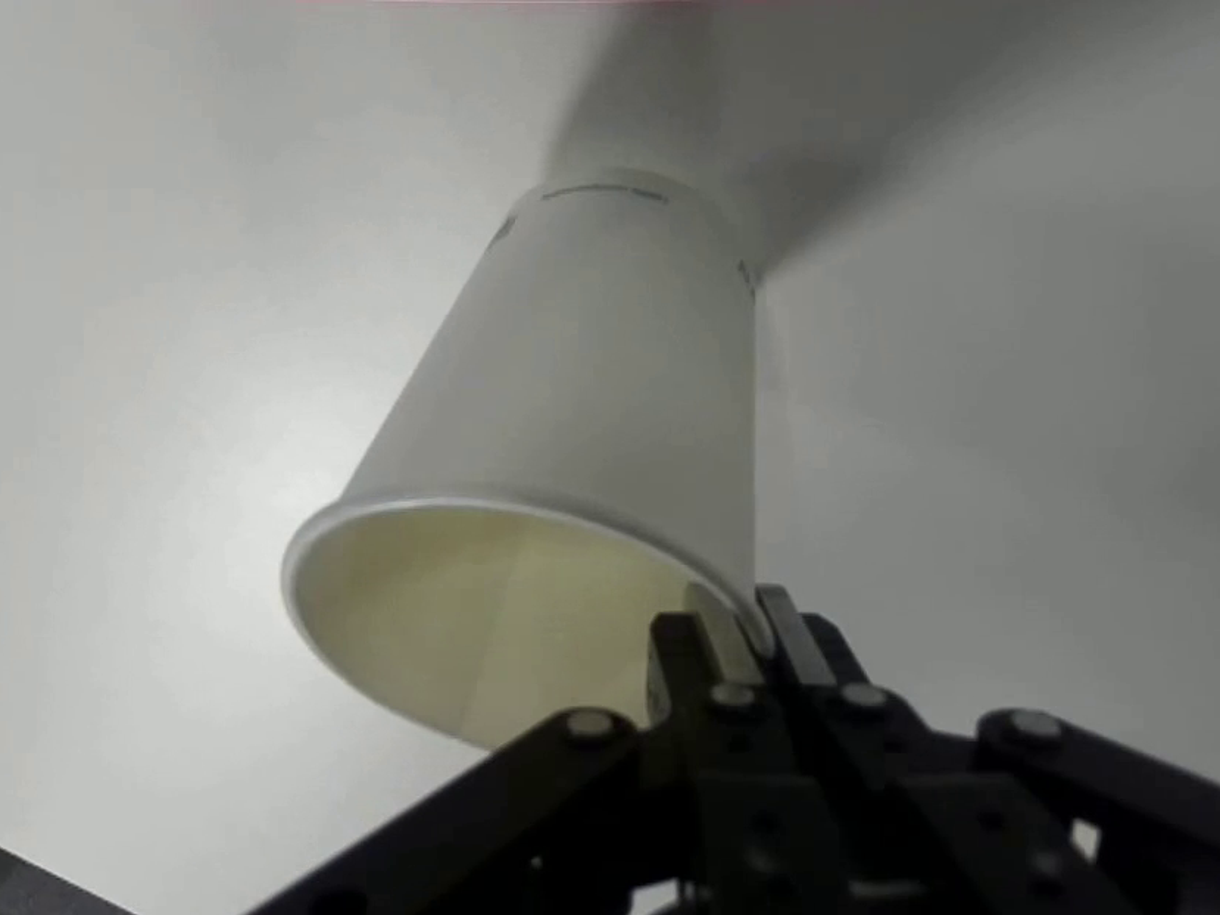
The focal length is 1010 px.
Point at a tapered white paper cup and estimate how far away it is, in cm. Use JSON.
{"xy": [537, 483], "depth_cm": 14.2}
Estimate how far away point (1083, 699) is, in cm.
27.9
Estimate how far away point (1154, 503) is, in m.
0.23
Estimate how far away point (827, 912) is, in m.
0.08
